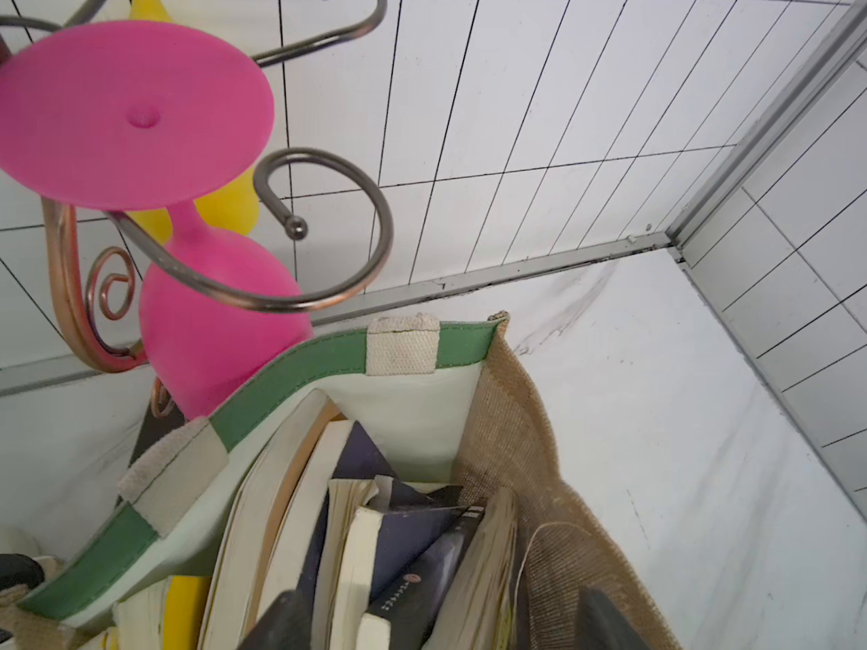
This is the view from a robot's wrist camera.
**How far is the pink goblet near (125,109) from the fingertips, broken down into sideways, up-down and forward-back? Give it in centimetres.**
8.8 centimetres to the left, 8.6 centimetres up and 8.3 centimetres forward, relative to the hand.

